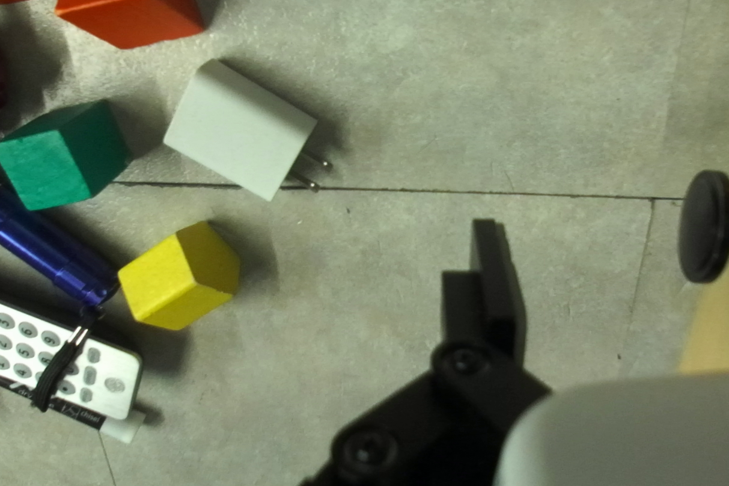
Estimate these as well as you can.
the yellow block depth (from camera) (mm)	293
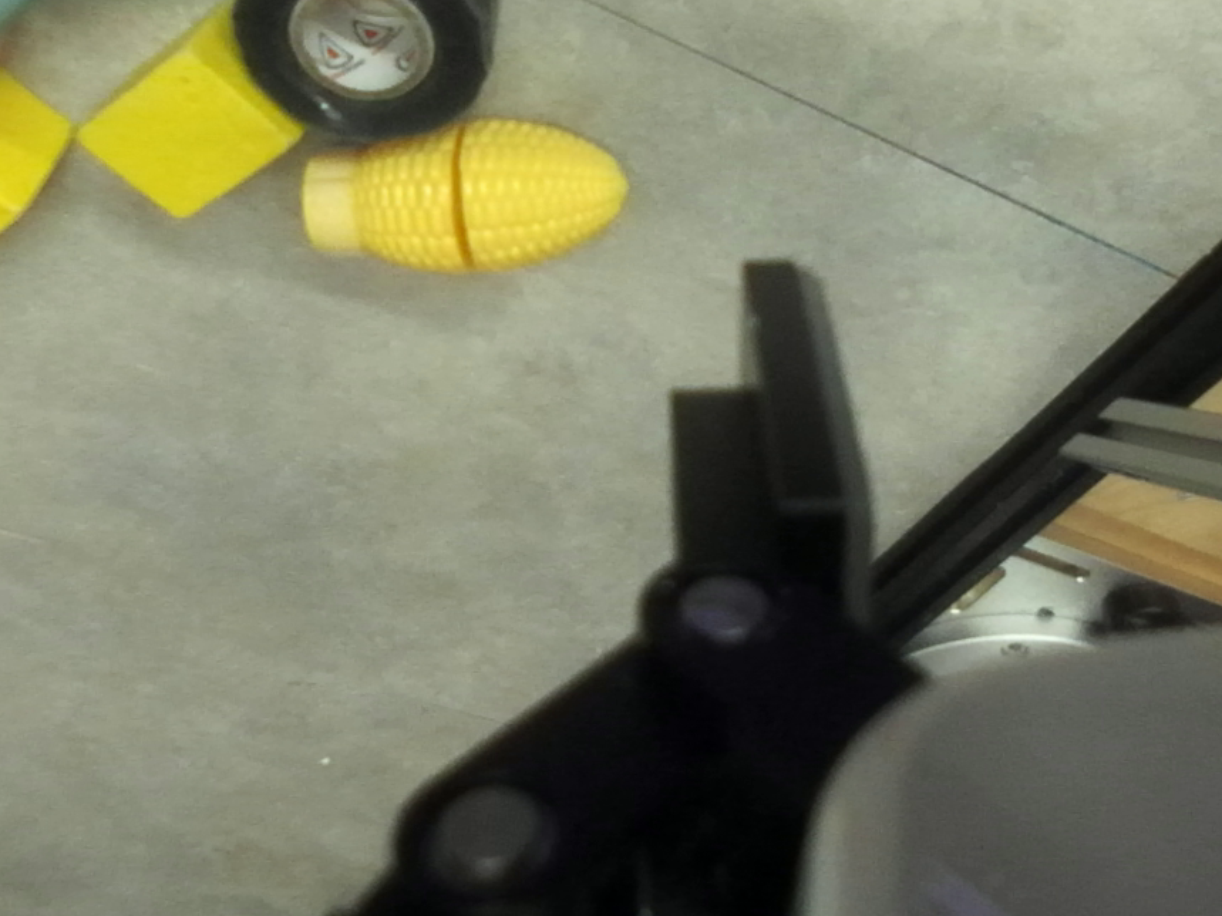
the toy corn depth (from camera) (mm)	362
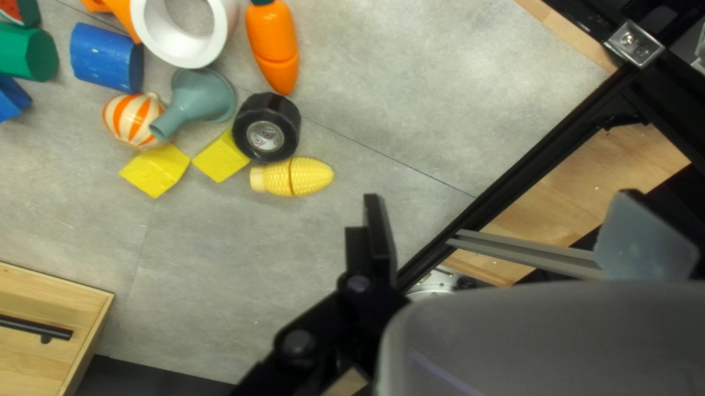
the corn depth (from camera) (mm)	367
